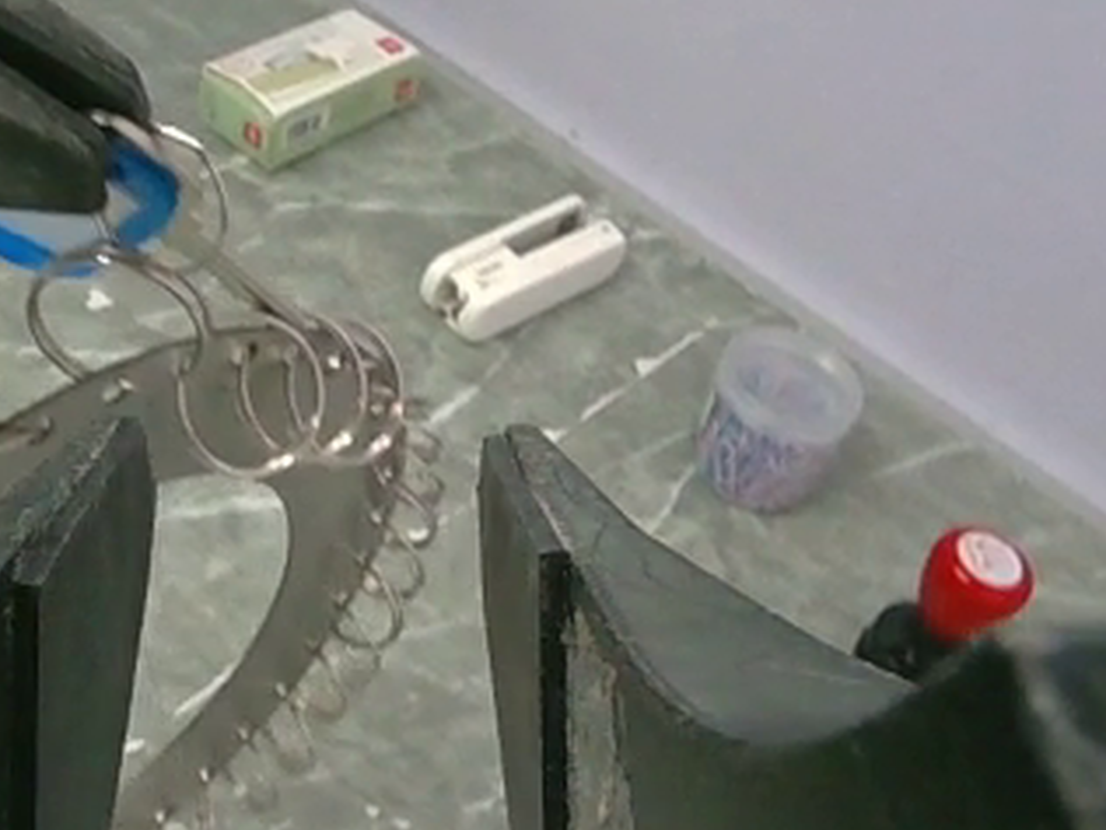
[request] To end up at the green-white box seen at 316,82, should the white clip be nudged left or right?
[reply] left
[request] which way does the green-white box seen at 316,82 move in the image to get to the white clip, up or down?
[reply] down
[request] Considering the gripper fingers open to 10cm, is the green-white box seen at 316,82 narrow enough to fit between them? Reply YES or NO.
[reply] YES.
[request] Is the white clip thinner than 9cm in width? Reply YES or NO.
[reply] YES.
